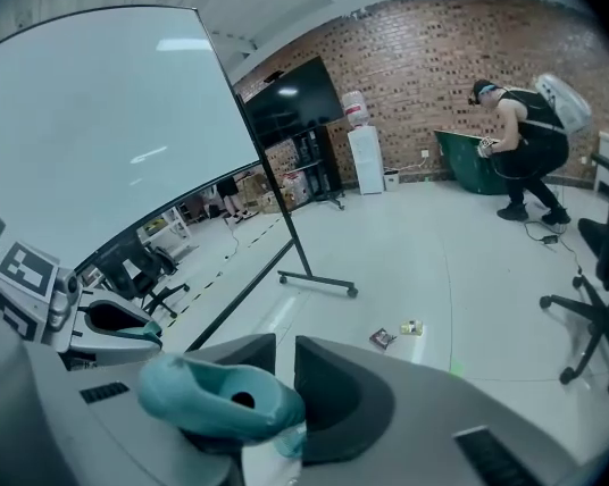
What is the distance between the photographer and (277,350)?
0.771 m

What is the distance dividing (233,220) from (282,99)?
2318 millimetres

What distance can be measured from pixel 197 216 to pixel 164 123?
526.9 cm

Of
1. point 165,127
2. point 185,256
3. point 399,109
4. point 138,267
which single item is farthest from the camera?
point 185,256

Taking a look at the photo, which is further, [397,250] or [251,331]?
[397,250]

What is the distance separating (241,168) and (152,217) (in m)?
0.380

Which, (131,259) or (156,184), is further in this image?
(131,259)

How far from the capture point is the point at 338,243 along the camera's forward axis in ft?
4.753

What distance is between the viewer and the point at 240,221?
9.942 ft

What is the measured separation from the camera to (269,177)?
0.763 meters

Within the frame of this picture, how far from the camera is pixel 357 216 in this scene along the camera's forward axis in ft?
5.803

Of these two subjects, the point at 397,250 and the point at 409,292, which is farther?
the point at 397,250

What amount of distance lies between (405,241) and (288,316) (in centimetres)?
98.6

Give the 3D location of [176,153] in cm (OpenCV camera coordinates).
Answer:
(-39.1, -28.6, 41.6)

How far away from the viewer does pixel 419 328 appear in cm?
64.9

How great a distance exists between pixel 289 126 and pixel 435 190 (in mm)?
1861

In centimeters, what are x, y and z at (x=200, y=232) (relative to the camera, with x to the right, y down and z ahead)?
(-239.8, -27.1, 352.7)

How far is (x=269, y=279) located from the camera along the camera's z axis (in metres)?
1.303

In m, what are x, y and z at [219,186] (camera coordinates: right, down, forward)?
(-1.461, -1.002, 2.696)

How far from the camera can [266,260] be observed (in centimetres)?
157.7

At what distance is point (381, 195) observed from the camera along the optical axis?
2039mm

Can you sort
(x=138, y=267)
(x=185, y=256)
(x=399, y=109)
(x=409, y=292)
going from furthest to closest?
(x=185, y=256), (x=399, y=109), (x=138, y=267), (x=409, y=292)

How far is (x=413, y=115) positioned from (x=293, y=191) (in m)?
1.913
